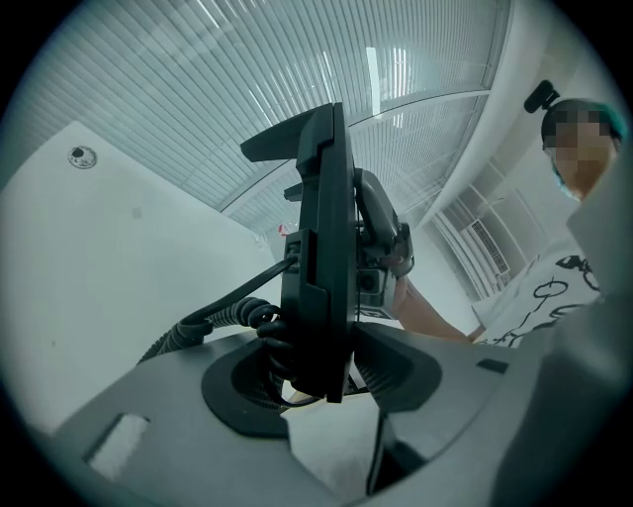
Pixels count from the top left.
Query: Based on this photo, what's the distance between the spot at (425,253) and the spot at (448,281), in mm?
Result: Best guess: 665 mm.
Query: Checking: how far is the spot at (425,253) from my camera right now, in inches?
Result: About 89 in from the camera.
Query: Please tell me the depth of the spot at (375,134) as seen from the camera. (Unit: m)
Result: Its depth is about 0.49 m.
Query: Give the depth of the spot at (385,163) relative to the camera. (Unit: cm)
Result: 68 cm, roughly.
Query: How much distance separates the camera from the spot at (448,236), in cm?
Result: Close to 197 cm.
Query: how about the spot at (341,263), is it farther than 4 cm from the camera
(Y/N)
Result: Y.
